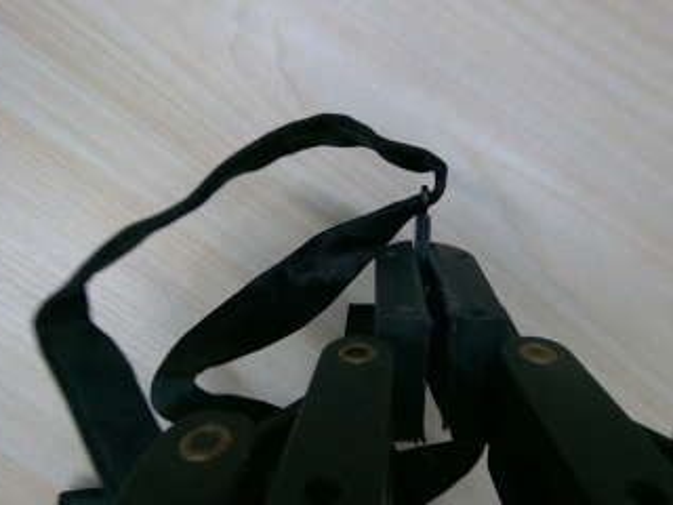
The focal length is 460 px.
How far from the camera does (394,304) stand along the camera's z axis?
0.267 feet

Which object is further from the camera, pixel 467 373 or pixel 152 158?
pixel 152 158

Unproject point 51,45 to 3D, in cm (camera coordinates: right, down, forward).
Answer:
(-8.6, -6.3, 14.8)

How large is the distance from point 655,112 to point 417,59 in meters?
0.081

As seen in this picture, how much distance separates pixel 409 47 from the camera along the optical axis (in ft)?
0.475

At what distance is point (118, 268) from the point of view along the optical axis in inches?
5.61

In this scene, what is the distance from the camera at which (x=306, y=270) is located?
12.3 centimetres

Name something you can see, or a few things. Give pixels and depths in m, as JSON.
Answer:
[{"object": "small dark metal clasp", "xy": [421, 224], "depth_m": 0.112}]

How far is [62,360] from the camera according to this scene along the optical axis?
14.0 cm

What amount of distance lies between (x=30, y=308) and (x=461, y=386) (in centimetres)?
12.9

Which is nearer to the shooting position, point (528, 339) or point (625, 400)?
point (528, 339)

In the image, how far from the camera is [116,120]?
14.5 centimetres

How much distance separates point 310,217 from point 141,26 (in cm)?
7.9

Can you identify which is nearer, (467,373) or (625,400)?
(467,373)

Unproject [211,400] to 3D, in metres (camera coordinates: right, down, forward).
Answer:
(-0.032, 0.039, 0.123)

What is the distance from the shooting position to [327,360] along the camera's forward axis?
72 millimetres

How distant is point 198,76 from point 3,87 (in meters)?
0.058

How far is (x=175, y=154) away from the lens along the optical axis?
0.474 feet
